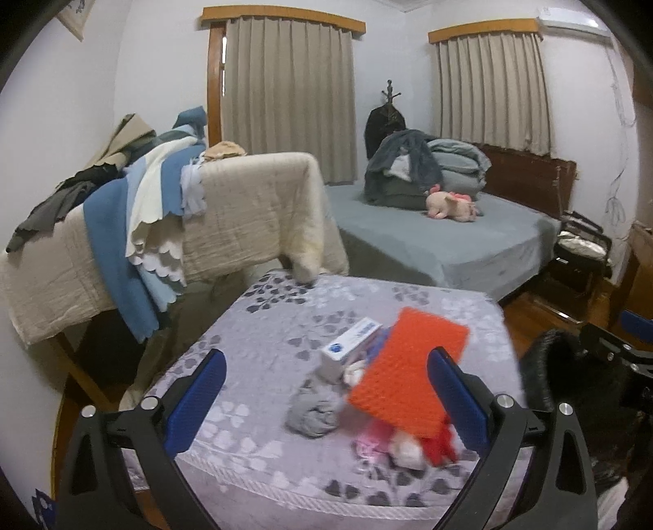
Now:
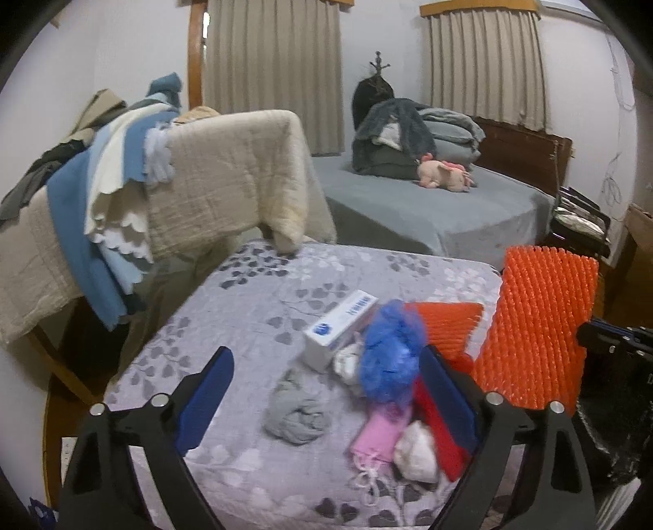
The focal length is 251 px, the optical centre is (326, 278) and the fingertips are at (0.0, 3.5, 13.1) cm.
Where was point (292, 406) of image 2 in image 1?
[310, 406]
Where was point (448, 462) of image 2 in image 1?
[432, 452]
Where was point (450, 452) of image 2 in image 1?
[434, 444]
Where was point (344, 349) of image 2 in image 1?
[352, 364]
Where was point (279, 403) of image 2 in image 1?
[299, 403]
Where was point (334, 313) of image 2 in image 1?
[345, 335]
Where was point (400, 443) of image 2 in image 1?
[395, 437]
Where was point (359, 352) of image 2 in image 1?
[365, 366]
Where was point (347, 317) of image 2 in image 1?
[356, 338]
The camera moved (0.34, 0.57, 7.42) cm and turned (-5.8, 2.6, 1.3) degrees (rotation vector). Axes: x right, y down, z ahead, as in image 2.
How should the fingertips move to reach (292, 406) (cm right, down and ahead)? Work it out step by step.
Same point in image 1: (310, 406)
Lens distortion: too large to triangulate
Depth: about 20.6 cm
Right of the camera: about -3.0 cm
Down from the camera: about 11.8 cm
Offset = (right, down, depth) - fingertips = (-3.0, 11.8, 20.6) - (0.0, 3.5, 13.1) = (-3.0, 8.3, 7.5) cm
Would closing now pinch that exact spot? no
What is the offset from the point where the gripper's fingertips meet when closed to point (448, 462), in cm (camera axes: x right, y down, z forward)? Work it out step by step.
Same point in image 1: (432, 452)
Lens distortion: too large to triangulate
Depth: about 14.2 cm
Right of the camera: about 9.8 cm
Down from the camera: about 14.8 cm
Offset = (right, down, depth) - fingertips = (9.8, 14.8, 14.2) - (0.0, 3.5, 13.1) = (9.8, 11.3, 1.1) cm
Would closing now pinch that exact spot? no
